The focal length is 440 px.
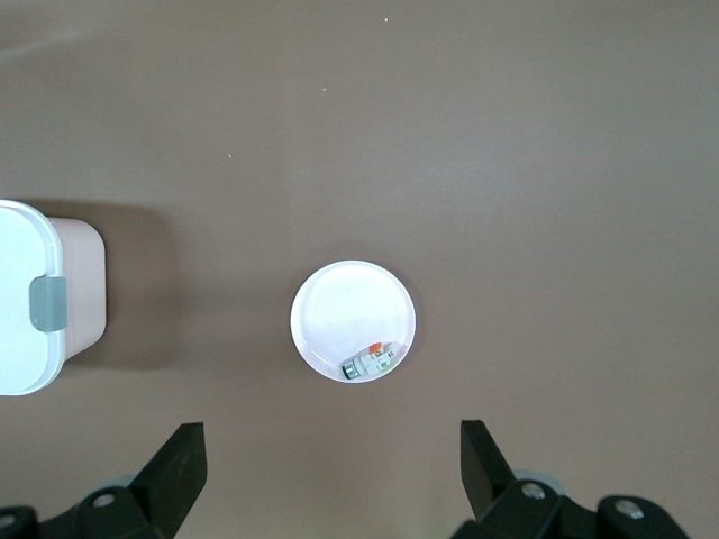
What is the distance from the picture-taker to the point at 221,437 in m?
0.688

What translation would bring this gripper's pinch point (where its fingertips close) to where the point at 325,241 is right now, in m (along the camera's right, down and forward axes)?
(-0.044, -0.103, 0.482)

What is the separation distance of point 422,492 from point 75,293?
0.583 meters

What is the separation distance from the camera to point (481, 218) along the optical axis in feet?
2.079

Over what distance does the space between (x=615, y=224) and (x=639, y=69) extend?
21.7 centimetres

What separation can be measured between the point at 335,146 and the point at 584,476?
0.635 m

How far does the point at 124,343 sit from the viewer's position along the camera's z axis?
2.216ft

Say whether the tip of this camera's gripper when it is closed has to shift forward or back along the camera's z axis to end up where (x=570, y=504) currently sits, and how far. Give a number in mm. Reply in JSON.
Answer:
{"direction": "back", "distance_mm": 58}

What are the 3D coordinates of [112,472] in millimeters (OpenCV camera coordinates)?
(-406, 327, 701)

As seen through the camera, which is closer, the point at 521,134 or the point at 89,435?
the point at 521,134

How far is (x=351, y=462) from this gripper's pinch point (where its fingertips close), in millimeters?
574

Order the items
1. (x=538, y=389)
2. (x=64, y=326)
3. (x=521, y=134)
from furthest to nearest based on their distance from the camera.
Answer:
(x=538, y=389) → (x=521, y=134) → (x=64, y=326)

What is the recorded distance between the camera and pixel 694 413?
2.148ft

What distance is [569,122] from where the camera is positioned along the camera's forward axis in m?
0.614

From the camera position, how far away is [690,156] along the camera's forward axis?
0.612 metres

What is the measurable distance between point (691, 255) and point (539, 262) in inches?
8.65

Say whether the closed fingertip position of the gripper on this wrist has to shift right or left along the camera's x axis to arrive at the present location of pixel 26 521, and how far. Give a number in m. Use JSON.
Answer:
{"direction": "left", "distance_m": 0.064}

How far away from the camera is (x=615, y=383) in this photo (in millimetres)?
654

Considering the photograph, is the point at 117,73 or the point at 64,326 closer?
the point at 64,326

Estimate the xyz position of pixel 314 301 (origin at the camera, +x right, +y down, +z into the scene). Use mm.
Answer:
(-72, 45, 651)

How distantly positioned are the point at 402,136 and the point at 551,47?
23.9cm

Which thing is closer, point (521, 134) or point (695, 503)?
point (521, 134)

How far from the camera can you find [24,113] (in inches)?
25.19

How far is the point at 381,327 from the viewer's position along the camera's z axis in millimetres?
652

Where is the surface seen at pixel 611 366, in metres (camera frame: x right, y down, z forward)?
(0.377, 0.144, 0.651)

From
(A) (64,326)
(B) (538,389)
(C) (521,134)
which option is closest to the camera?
(A) (64,326)

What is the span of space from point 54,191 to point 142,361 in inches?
11.39
